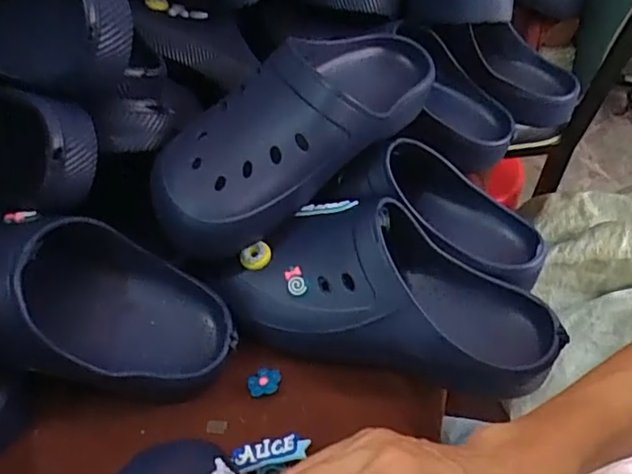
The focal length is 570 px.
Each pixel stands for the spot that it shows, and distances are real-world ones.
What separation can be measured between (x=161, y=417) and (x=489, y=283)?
0.902 feet

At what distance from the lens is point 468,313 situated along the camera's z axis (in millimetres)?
470

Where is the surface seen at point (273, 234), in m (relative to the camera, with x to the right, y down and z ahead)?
(-0.034, -0.002, 0.456)

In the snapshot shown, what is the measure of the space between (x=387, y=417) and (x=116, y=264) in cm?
23.9

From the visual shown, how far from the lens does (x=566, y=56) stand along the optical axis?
39.41 inches

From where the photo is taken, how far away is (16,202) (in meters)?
0.40

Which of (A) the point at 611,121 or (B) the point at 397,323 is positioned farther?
(A) the point at 611,121

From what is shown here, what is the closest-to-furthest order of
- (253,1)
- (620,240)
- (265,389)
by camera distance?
(265,389)
(253,1)
(620,240)

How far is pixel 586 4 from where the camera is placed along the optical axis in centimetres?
91.4

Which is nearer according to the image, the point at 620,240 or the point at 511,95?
the point at 511,95

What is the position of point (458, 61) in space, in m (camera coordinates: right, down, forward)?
(0.158, -0.195, 0.638)

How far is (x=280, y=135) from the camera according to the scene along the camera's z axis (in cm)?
42.0

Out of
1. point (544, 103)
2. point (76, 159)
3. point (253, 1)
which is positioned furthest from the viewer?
point (544, 103)

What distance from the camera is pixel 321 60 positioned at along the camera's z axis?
51.3 cm

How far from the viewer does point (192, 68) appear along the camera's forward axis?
56.7 centimetres

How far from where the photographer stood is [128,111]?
1.434 ft

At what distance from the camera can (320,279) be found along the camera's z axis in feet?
1.42

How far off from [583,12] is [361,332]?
2.517ft

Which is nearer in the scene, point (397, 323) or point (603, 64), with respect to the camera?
point (397, 323)

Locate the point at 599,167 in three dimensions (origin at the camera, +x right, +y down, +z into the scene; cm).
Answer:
(85.3, -20.8, 172.6)

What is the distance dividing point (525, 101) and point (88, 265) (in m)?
0.50

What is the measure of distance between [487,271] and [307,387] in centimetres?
17.4

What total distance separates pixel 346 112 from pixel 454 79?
0.891ft
